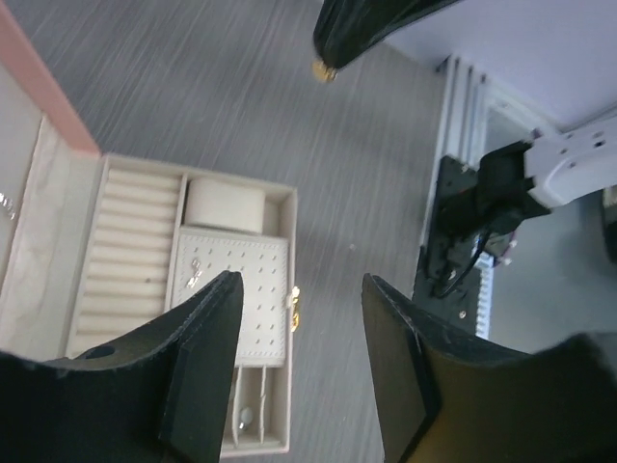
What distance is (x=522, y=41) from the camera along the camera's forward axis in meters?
0.594

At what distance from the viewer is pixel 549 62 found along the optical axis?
2.002 ft

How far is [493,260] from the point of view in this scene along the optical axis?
557 millimetres

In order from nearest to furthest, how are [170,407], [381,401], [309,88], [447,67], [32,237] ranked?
[170,407] → [381,401] → [32,237] → [309,88] → [447,67]

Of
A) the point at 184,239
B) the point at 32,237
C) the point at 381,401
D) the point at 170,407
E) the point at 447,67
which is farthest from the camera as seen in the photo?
the point at 447,67

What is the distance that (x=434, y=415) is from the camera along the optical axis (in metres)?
0.064

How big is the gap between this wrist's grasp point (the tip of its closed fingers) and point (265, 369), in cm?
18.9

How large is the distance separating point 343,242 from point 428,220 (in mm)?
143

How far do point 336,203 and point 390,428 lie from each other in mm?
393

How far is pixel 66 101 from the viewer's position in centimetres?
24.1

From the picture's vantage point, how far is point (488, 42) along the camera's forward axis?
610 millimetres

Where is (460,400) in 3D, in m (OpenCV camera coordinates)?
(0.022, 0.024, 0.054)

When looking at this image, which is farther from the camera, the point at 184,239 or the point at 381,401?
the point at 184,239

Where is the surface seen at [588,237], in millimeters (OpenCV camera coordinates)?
(497, 7, 667)

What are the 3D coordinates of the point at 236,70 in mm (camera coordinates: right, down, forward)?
(-91, -204, 473)

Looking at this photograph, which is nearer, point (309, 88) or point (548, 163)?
point (548, 163)

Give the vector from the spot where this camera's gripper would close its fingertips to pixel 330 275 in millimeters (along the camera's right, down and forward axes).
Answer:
(28, 31, 295)

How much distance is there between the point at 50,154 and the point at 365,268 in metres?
0.338

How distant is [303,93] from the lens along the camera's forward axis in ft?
1.657

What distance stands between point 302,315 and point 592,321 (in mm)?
507

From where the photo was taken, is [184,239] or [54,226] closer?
[54,226]

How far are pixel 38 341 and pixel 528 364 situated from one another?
0.302m

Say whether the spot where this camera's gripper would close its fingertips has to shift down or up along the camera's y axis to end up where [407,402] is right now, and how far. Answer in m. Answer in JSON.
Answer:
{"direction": "down", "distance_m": 0.017}

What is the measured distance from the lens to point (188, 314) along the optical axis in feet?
0.316

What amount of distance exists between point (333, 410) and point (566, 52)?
636 mm

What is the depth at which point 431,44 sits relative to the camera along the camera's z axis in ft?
2.076

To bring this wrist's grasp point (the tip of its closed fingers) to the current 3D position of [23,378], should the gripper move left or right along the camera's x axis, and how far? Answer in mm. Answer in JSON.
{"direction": "left", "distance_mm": 24}
